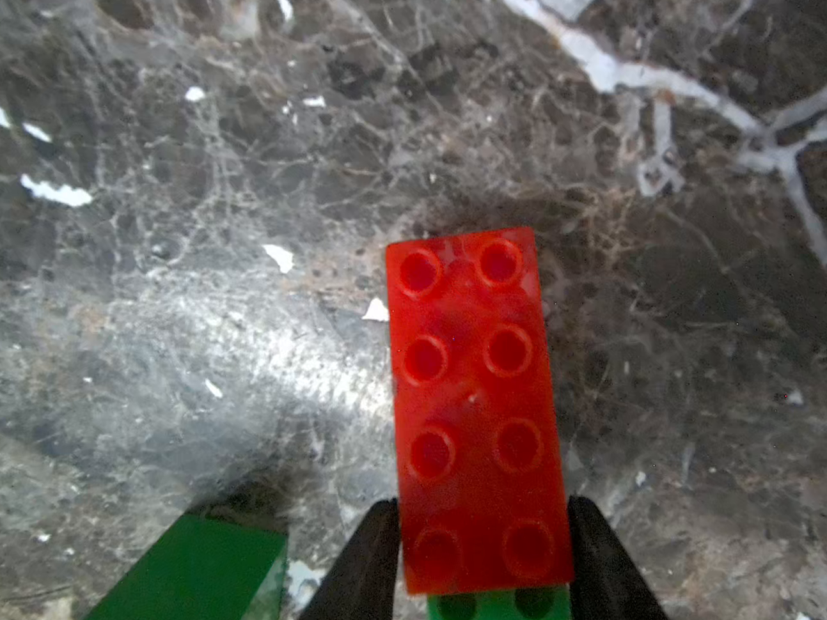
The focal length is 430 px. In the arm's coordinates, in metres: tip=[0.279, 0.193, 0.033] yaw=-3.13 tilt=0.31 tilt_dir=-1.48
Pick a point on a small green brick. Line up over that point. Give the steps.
Small green brick: at (499, 607)
Where the gripper would land: (478, 520)
Offset right in the picture ~ 0.005 m
Offset up in the picture ~ -0.011 m
Picture right, in the arm's axes = (cos(yaw), sin(yaw)) = (cos(-3.13), sin(-3.13)) = (-1.000, -0.012)
Picture up, in the arm's axes = (-sin(yaw), cos(yaw)) = (0.012, -1.000)
Move = offset right * picture right + offset up * picture up = 0.005 * (-1.000, -0.012) + (-0.011) * (0.012, -1.000) = (-0.005, 0.011) m
Goal = tip + move = (0.279, 0.193) + (-0.005, 0.011) = (0.274, 0.204) m
Length of the move = sqrt((-0.005)**2 + 0.011**2) = 0.012 m
Lined up already (within 0.02 m)? 0.012 < 0.02, so yes
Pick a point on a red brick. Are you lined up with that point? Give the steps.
Red brick: at (476, 406)
Where the gripper would land: (478, 520)
Offset right in the picture ~ 0.000 m
Offset up in the picture ~ 0.028 m
Picture right, in the arm's axes = (cos(yaw), sin(yaw)) = (cos(-3.13), sin(-3.13)) = (-1.000, -0.012)
Picture up, in the arm's axes = (-sin(yaw), cos(yaw)) = (0.012, -1.000)
Move = offset right * picture right + offset up * picture up = 0.000 * (-1.000, -0.012) + 0.028 * (0.012, -1.000) = (0.000, -0.028) m
Goal = tip + move = (0.279, 0.193) + (0.000, -0.028) = (0.279, 0.165) m
Length of the move = sqrt(0.000**2 + (-0.028)**2) = 0.028 m
Lined up (within 0.02 m)? 0.028 >= 0.02, so no
